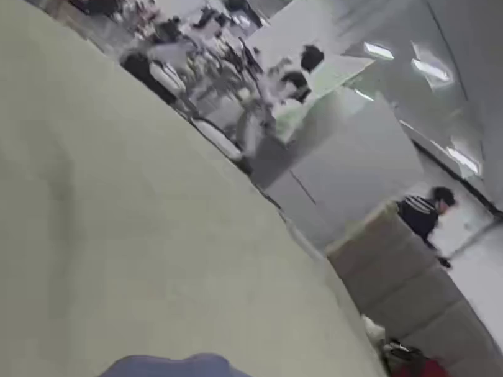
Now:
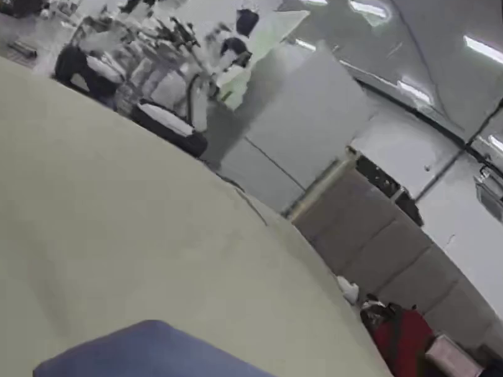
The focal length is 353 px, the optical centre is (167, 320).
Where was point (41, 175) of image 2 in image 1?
[87, 119]
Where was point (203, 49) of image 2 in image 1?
[265, 77]
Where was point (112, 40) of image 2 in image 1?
[178, 54]
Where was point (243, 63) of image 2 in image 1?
[301, 98]
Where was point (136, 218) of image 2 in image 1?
[174, 185]
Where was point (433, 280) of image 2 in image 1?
[458, 334]
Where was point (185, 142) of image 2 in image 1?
[233, 161]
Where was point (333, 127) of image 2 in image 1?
[379, 177]
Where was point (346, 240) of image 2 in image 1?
[377, 281]
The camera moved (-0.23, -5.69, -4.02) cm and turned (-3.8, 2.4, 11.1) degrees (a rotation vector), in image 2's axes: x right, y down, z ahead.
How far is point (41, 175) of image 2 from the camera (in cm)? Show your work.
Match in image 1: (87, 119)
Lens distortion: too large to triangulate
Depth by eye ≈ 36.4 cm
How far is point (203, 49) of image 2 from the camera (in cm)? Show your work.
Match in image 1: (265, 77)
Lens distortion: too large to triangulate
Depth by eye ≈ 227.3 cm
